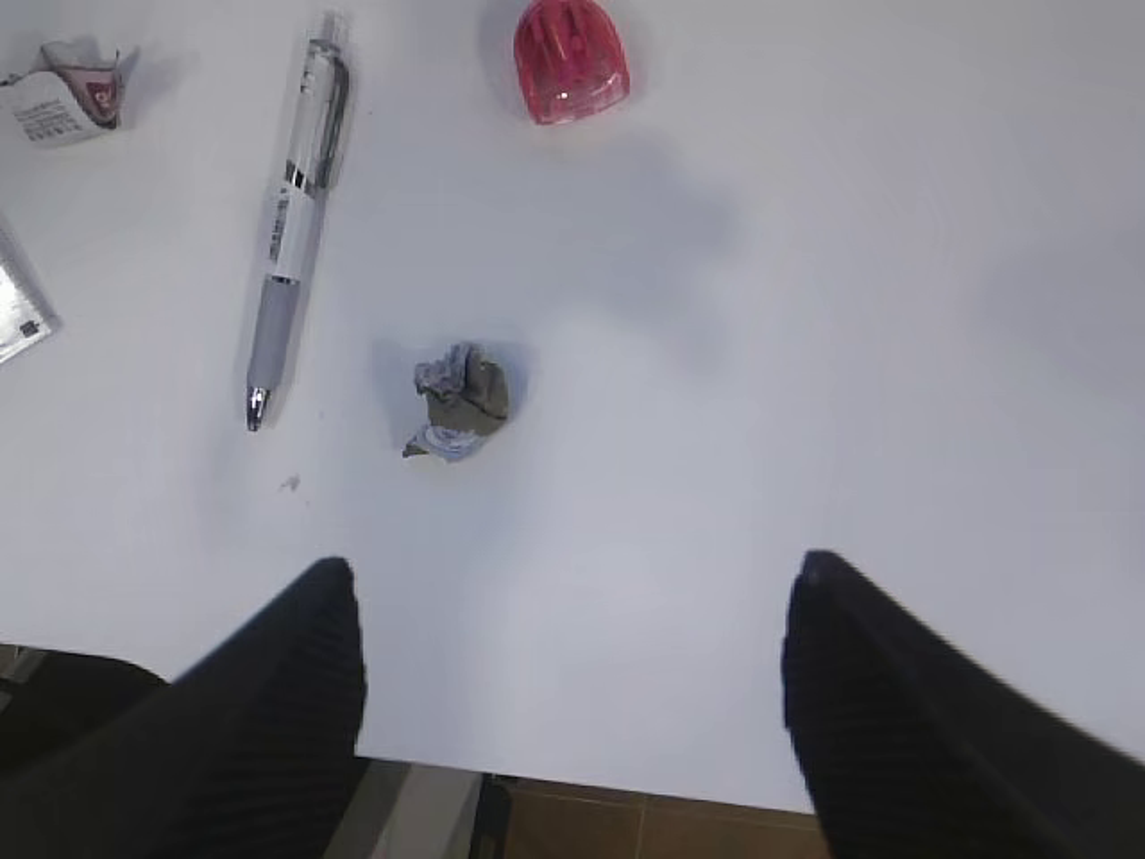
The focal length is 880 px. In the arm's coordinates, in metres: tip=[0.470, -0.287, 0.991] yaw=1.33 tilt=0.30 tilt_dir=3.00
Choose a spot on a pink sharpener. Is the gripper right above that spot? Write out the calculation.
Pink sharpener: at (573, 58)
Spot straight below the gripper: (574, 392)
Error right in the image ≈ 0.000 m
Error up in the image ≈ 0.116 m
Image right, in the arm's axes = (cos(yaw), sin(yaw)) = (cos(1.33), sin(1.33)) = (0.238, 0.971)
Image up, in the arm's axes = (-sin(yaw), cos(yaw)) = (-0.971, 0.238)
Move = error right × image right + error up × image up = 0.000 × (0.238, 0.971) + 0.116 × (-0.971, 0.238) = (-0.113, 0.028) m
New position = tip + move = (0.470, -0.287) + (-0.113, 0.028) = (0.357, -0.259) m
Length of the move = √((-0.113)² + 0.028²) = 0.116 m
Lined up (within 0.02 m)? 0.116 ≥ 0.02, so no
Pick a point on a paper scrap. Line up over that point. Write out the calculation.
Paper scrap: at (462, 401)
Spot straight below the gripper: (574, 392)
Error right in the image ≈ -0.037 m
Error up in the image ≈ 0.000 m
Image right, in the arm's axes = (cos(yaw), sin(yaw)) = (cos(1.33), sin(1.33)) = (0.238, 0.971)
Image up, in the arm's axes = (-sin(yaw), cos(yaw)) = (-0.971, 0.238)
Move = error right × image right + error up × image up = -0.037 × (0.238, 0.971) + 0.000 × (-0.971, 0.238) = (-0.009, -0.036) m
New position = tip + move = (0.470, -0.287) + (-0.009, -0.036) = (0.461, -0.323) m
Length of the move = √((-0.009)² + (-0.036)²) = 0.037 m
Lined up before moving (within 0.02 m)? 0.037 ≥ 0.02, so no
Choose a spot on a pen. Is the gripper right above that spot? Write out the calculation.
Pen: at (294, 233)
Spot straight below the gripper: (574, 392)
Error right in the image ≈ -0.098 m
Error up in the image ≈ 0.057 m
Image right, in the arm's axes = (cos(yaw), sin(yaw)) = (cos(1.33), sin(1.33)) = (0.238, 0.971)
Image up, in the arm's axes = (-sin(yaw), cos(yaw)) = (-0.971, 0.238)
Move = error right × image right + error up × image up = -0.098 × (0.238, 0.971) + 0.057 × (-0.971, 0.238) = (-0.079, -0.082) m
New position = tip + move = (0.470, -0.287) + (-0.079, -0.082) = (0.391, -0.369) m
Length of the move = √((-0.079)² + (-0.082)²) = 0.114 m
Lined up (within 0.02 m)? 0.114 ≥ 0.02, so no
